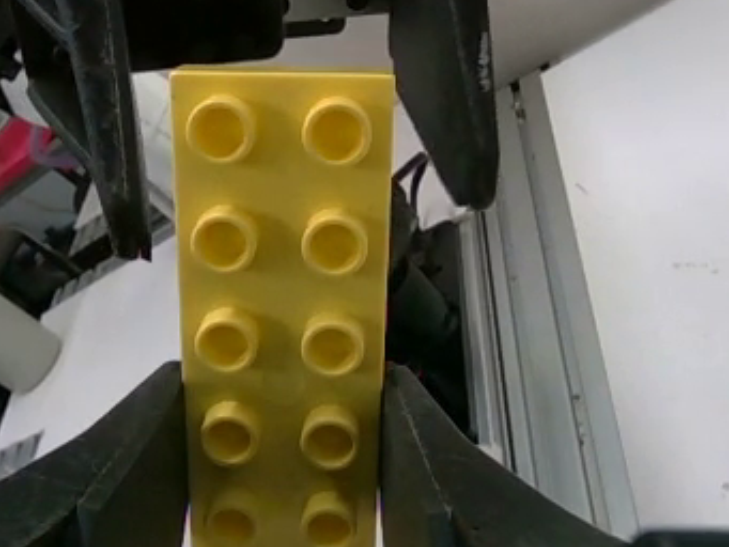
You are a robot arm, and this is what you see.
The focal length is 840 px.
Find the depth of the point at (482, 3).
149 millimetres
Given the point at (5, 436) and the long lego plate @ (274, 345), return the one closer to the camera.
the long lego plate @ (274, 345)
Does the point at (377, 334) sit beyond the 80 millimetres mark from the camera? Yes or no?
yes
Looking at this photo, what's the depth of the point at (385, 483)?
125 millimetres
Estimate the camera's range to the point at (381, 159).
118 millimetres
